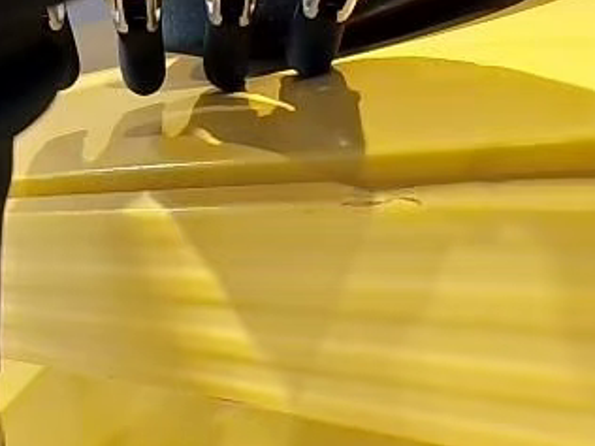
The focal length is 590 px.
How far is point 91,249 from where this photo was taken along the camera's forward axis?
0.422 ft

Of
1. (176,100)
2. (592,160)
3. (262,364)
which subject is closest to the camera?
(592,160)

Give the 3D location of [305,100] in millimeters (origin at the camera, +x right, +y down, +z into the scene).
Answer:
(2, -28, 134)

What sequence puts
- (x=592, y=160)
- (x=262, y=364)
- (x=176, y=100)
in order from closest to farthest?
(x=592, y=160)
(x=262, y=364)
(x=176, y=100)

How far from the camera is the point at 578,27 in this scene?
14.7 centimetres

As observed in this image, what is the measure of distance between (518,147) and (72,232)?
91 mm

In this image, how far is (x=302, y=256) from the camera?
108mm

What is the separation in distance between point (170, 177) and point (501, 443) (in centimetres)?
7.5

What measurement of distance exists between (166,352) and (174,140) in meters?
0.05

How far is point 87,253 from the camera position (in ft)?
0.42

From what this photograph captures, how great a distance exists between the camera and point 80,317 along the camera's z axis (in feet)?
0.45

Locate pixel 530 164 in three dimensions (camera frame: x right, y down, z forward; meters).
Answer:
(0.034, -0.009, 0.095)

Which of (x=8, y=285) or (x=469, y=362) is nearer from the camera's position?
(x=469, y=362)

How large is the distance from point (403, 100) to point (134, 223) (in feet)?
0.20

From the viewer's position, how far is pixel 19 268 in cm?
14.0

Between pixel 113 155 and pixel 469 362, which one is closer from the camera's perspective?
pixel 469 362

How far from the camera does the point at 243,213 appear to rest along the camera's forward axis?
110mm

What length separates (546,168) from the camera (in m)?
0.09

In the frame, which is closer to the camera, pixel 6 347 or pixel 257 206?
pixel 257 206

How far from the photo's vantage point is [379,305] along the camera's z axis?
0.347ft

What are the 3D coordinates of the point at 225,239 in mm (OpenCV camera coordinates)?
(-14, 3, 113)

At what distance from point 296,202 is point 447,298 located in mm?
29

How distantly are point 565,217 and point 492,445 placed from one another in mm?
42
